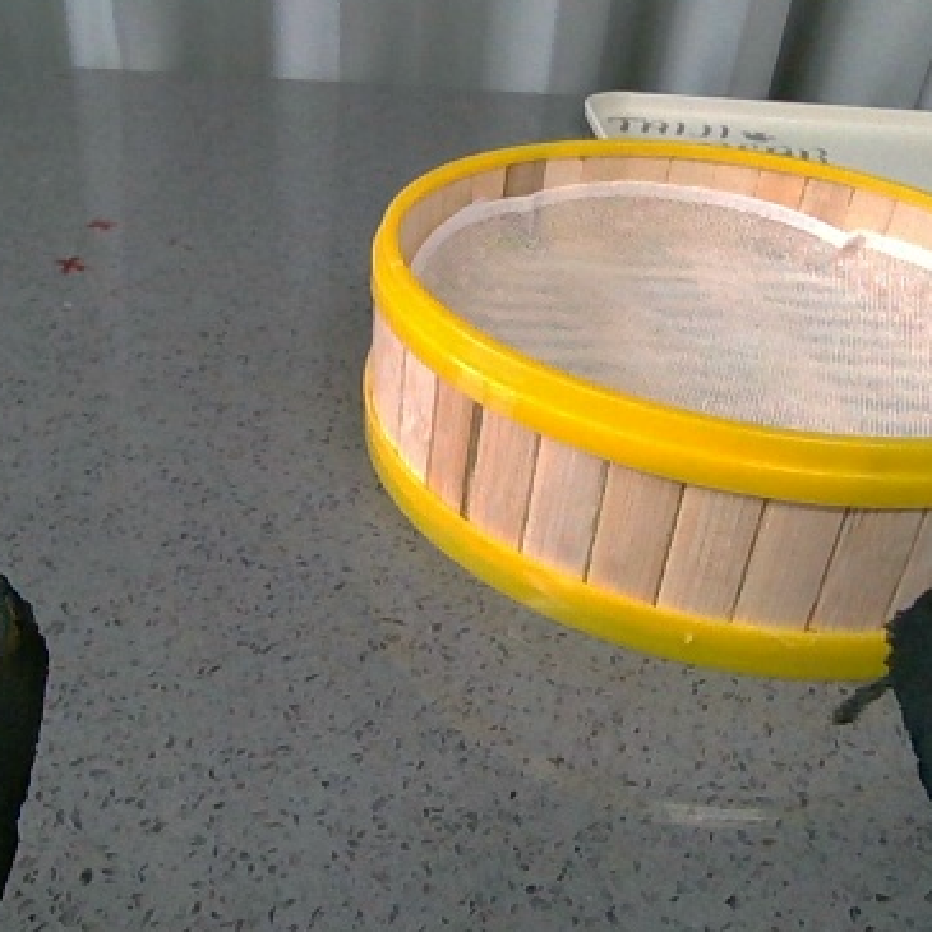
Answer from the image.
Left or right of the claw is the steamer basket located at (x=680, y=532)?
Right.
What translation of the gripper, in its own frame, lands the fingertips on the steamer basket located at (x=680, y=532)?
6.4 cm right; 7.1 cm down; 11.5 cm forward.
